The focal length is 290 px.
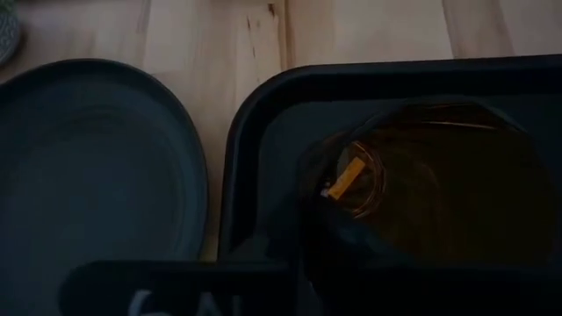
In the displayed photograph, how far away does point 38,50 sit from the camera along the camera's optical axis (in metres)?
0.295

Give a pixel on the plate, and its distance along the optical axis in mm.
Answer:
[88, 175], 240 mm

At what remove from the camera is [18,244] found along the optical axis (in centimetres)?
23.1

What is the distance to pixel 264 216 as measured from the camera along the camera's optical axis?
21.6 cm

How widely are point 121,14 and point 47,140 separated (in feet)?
0.482

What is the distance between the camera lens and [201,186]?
210 mm

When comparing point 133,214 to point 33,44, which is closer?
point 133,214

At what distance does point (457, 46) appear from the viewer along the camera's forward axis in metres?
0.237

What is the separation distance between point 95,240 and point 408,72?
0.902 ft

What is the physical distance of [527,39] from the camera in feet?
0.759

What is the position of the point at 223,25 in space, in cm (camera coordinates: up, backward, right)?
(13.1, -27.3, -5.8)

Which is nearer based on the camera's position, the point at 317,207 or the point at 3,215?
the point at 317,207

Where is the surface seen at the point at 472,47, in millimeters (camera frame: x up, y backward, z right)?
(95, -235, 158)

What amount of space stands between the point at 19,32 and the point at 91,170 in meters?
0.188

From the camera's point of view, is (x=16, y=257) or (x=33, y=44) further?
(x=33, y=44)

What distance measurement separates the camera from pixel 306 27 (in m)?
0.261

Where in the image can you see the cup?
[429, 183]

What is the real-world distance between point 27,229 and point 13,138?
0.085 meters

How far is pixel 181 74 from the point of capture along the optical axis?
265 millimetres
